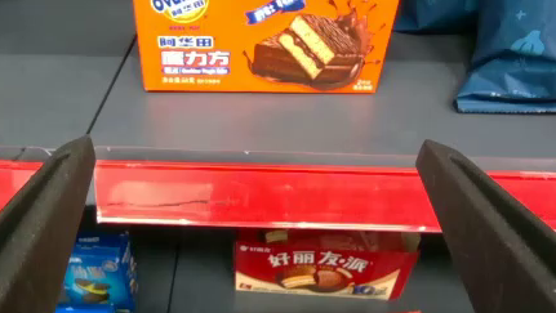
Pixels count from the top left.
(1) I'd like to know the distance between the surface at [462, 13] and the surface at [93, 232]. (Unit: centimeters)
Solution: 53.9 centimeters
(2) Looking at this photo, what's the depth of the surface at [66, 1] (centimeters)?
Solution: 45.4 centimeters
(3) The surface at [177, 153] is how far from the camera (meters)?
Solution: 0.266 meters
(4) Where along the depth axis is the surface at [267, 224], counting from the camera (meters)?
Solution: 0.282 meters
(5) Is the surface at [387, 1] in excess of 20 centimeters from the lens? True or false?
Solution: True
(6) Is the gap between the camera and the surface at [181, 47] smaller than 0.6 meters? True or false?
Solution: True
